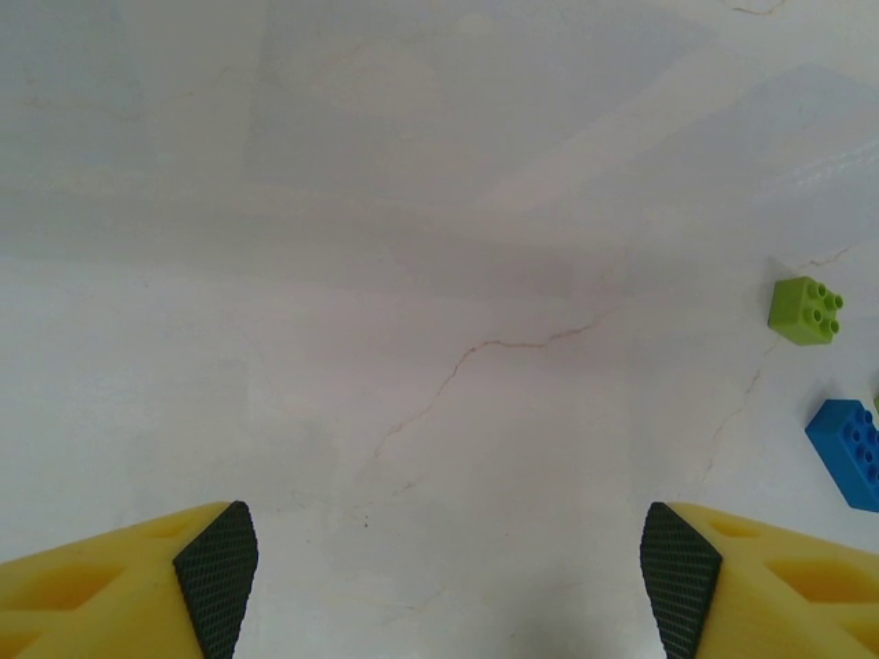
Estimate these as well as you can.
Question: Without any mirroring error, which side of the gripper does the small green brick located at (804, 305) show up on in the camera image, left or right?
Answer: right

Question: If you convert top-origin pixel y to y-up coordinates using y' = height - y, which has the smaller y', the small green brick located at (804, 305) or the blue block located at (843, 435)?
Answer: the blue block

